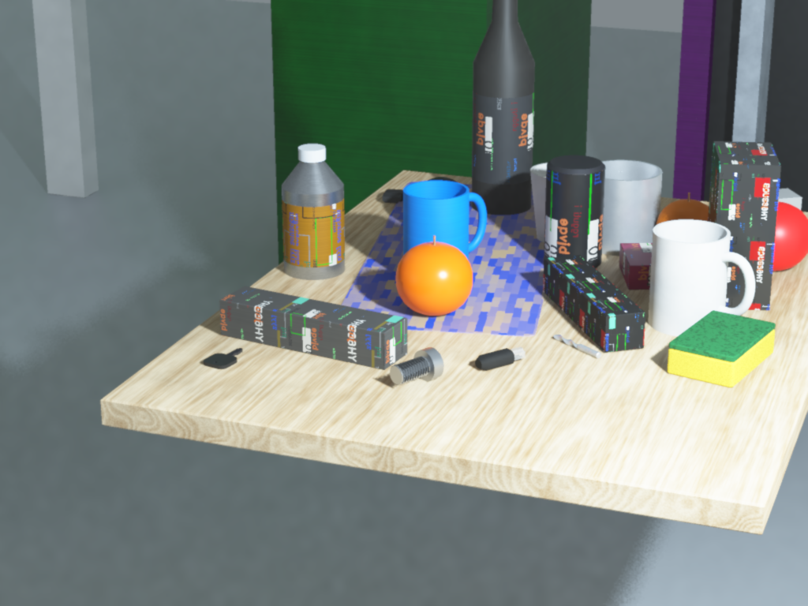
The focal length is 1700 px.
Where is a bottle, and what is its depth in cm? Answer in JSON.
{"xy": [313, 218], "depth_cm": 188.2}
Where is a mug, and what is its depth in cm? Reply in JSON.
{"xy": [692, 274], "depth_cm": 172.1}
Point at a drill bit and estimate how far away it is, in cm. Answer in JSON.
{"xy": [578, 346], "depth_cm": 171.0}
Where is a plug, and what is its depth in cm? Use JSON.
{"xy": [393, 196], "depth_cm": 216.8}
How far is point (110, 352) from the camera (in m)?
3.469
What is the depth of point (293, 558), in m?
2.675
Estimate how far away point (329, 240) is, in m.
1.897
